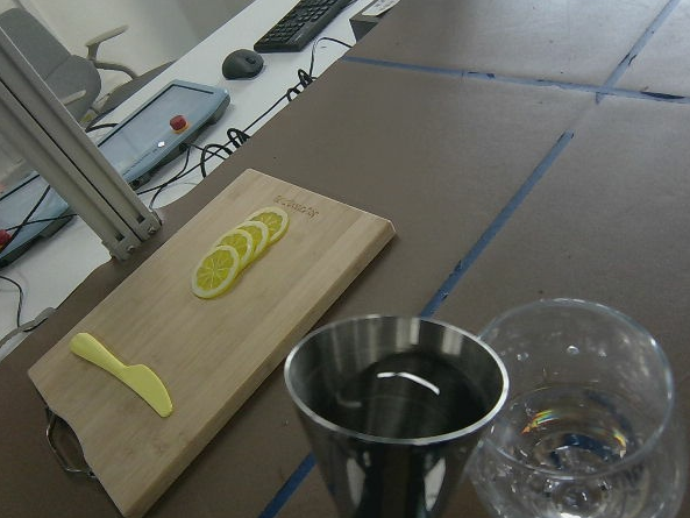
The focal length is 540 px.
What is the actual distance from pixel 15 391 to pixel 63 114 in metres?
0.291

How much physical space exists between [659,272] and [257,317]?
1.073 feet

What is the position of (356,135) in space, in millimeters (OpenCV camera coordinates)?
(14, -150, 659)

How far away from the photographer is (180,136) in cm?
100.2

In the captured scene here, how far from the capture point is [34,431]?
1.697ft

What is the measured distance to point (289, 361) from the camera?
0.162m

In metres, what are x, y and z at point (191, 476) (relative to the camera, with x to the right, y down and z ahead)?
(-0.120, 0.170, 0.423)

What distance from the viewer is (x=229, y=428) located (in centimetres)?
44.0

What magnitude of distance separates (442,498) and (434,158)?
1.538ft

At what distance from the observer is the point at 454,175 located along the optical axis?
1.797ft

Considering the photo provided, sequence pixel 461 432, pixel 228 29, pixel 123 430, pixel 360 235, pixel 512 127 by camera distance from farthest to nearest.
pixel 228 29, pixel 512 127, pixel 360 235, pixel 123 430, pixel 461 432

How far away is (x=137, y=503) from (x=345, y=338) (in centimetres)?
32.0

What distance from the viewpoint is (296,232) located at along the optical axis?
1.804 feet

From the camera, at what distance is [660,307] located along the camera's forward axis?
0.379 meters

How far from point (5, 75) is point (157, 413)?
346mm

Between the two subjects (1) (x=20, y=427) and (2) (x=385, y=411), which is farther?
(1) (x=20, y=427)

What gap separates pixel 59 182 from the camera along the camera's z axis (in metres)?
0.570

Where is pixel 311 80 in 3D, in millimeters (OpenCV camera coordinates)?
(-54, -286, 870)

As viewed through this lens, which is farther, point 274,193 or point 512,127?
point 274,193

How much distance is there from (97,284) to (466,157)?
442 mm

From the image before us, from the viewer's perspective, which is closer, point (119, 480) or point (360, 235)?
point (119, 480)

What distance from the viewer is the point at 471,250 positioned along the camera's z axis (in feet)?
1.555

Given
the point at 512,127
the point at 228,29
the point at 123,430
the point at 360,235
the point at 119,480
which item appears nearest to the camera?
the point at 119,480
